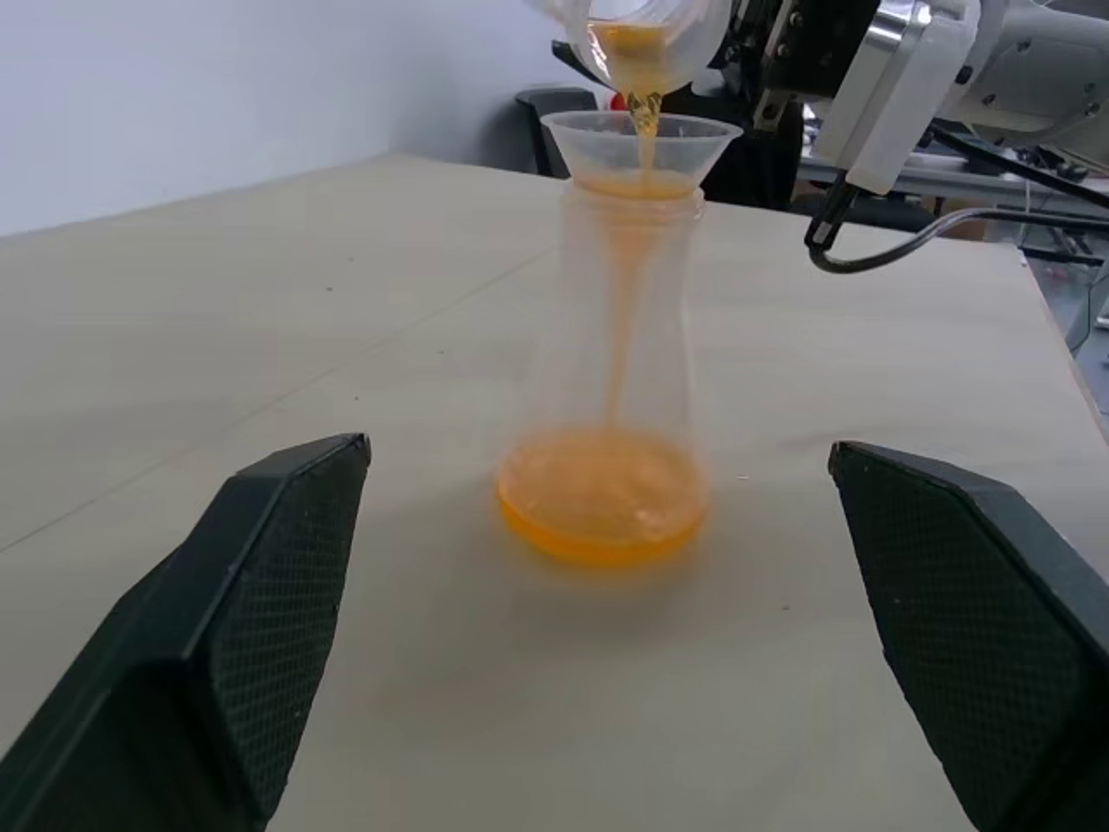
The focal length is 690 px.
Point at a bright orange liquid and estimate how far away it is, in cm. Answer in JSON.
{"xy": [602, 503], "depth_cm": 24.9}
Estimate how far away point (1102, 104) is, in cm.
24.6
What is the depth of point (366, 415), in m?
0.331
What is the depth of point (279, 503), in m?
0.071
